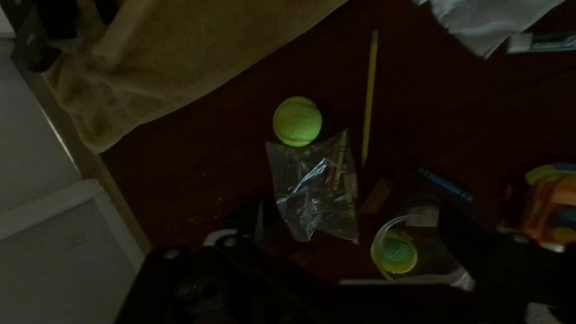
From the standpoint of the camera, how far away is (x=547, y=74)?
0.343 metres

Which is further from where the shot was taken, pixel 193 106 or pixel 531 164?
pixel 193 106

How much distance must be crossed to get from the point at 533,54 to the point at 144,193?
2.110 feet

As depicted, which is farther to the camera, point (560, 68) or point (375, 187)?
point (375, 187)

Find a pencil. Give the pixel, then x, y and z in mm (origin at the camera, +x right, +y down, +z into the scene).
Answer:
(370, 99), at (103, -82, 420)

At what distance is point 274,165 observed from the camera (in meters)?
0.506

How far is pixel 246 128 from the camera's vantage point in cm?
50.9

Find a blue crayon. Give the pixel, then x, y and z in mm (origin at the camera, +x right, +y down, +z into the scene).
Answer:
[446,184], at (197, 26, 415)

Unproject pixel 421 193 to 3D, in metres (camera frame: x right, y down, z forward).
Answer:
(0.173, 0.039, 0.433)

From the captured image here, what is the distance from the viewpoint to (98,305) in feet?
5.557

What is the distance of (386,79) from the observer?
1.334 feet

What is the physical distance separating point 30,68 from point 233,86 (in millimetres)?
332

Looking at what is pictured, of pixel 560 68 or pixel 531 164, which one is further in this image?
pixel 531 164

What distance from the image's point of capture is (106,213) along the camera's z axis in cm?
186.8

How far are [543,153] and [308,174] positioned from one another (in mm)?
281

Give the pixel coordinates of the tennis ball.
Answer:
(297, 121)

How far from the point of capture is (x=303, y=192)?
496 mm

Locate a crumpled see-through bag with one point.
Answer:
(310,202)

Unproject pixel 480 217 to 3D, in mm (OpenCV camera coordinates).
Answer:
(76, 21, 132)

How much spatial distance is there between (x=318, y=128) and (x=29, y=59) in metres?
0.473

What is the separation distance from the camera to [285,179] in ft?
1.654
